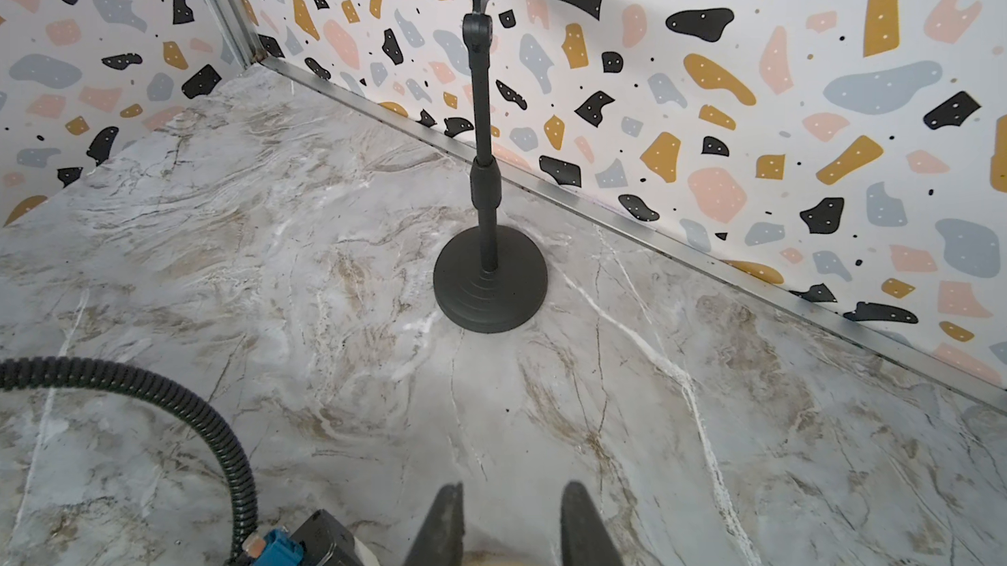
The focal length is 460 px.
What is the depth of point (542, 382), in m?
0.409
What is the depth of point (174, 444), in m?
0.375
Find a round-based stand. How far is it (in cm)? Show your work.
Pixel: (488, 303)
Endpoints: (433, 282), (547, 276)
Size in pixels = sqrt((547 - 433)^2 + (282 - 276)^2) = 114 px
Actual size ≈ 11.3 cm
Distance = focal length * actual size / size in pixels = 460 * 11.3 / 114 = 45.6 cm
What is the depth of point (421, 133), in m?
0.604
